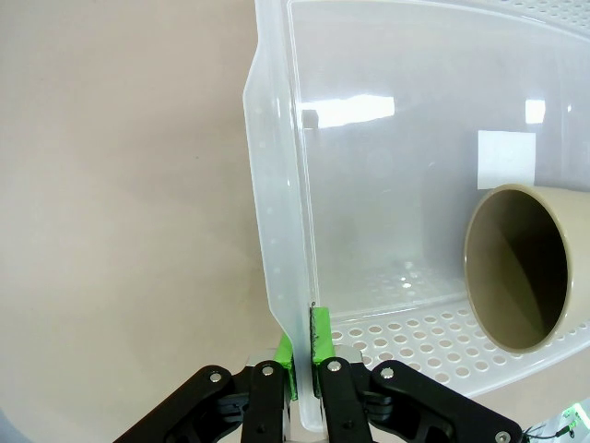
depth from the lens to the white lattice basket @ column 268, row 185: 10.2 cm
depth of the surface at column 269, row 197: 10.3 cm
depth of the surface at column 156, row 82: 18.0 cm
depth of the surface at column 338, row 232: 19.6 cm
